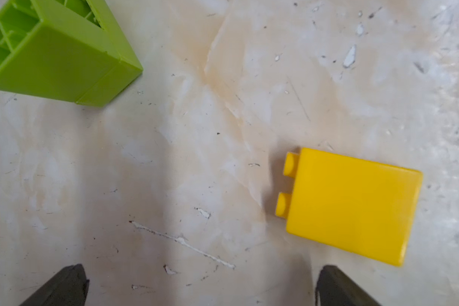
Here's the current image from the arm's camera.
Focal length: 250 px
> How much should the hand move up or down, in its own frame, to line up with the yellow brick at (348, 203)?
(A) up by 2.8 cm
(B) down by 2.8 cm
A
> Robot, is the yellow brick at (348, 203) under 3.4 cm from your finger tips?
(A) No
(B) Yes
A
